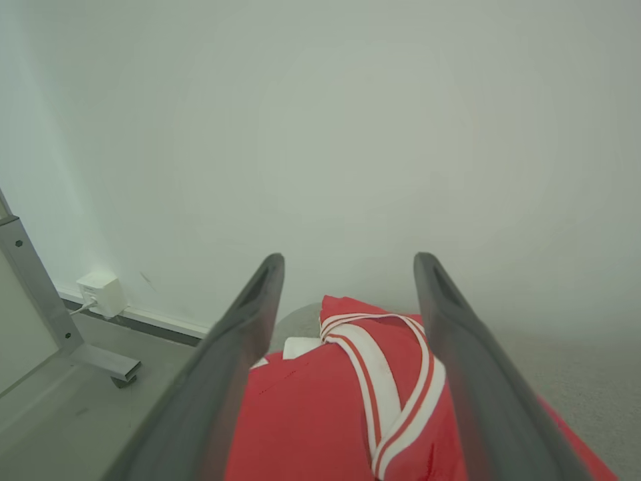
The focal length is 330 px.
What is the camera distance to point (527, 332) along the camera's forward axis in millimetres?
452

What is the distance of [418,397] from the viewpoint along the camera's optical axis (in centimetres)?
19.4

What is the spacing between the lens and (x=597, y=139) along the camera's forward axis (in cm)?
34.2

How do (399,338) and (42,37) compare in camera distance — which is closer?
(399,338)

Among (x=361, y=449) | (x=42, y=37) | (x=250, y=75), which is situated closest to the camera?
(x=361, y=449)

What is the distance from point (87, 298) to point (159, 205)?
0.340 metres

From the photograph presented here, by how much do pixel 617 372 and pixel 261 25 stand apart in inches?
23.12

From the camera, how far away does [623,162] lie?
1.111ft

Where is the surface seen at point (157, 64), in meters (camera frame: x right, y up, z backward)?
(-0.253, 0.275, -0.526)

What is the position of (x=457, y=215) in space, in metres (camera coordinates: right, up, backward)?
(0.189, 0.035, -0.433)

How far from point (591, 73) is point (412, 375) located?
1.242 feet

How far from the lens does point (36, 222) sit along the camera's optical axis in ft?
2.626

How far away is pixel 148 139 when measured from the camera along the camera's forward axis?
585 mm

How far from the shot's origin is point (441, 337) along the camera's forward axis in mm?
80

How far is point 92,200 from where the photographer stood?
2.278 feet

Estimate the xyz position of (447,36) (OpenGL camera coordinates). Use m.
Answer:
(0.148, 0.238, -0.369)

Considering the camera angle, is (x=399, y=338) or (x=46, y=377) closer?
(x=399, y=338)

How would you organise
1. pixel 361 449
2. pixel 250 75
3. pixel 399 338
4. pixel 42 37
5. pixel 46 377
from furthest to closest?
1. pixel 46 377
2. pixel 42 37
3. pixel 250 75
4. pixel 399 338
5. pixel 361 449

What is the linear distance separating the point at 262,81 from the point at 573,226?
0.461 meters

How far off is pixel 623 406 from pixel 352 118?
43.1cm

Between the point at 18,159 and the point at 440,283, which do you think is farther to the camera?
the point at 18,159

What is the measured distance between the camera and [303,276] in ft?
1.861

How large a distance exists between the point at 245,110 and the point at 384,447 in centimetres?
47.2
